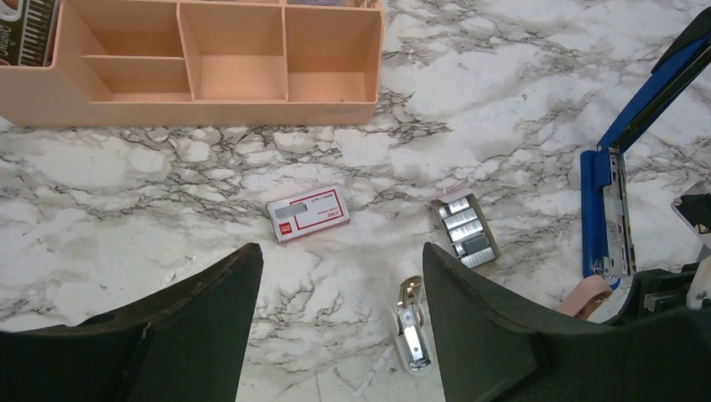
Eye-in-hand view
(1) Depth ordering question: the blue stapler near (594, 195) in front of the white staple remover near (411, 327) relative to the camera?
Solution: No
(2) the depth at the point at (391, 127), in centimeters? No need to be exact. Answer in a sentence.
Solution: The distance between the lens and the point at (391, 127) is 38 cm.
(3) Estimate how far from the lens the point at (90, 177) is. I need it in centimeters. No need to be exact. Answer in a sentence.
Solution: From the viewpoint of this photo, the point at (90, 177) is 32 cm away.
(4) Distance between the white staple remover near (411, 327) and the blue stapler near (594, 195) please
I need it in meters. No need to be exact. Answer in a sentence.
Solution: In the real scene, the white staple remover near (411, 327) and the blue stapler near (594, 195) are separated by 0.24 m, point to point.
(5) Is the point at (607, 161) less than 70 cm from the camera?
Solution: Yes
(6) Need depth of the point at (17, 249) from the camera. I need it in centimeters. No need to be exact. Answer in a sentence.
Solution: The camera is separated from the point at (17, 249) by 30 cm.
